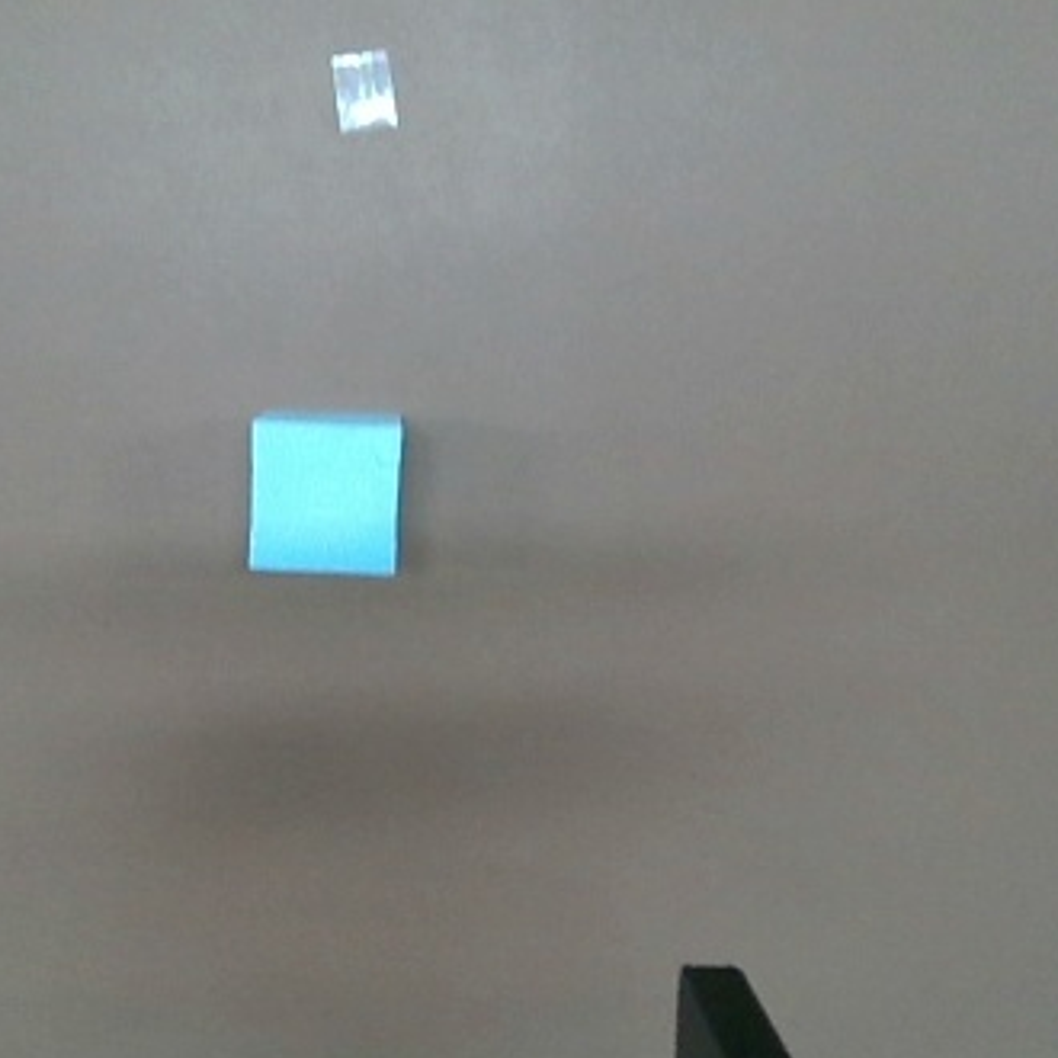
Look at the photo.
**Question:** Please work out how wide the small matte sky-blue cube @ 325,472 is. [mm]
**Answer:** Looks like 63 mm.

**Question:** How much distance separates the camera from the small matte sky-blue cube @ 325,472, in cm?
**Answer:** It's 53.3 cm away.

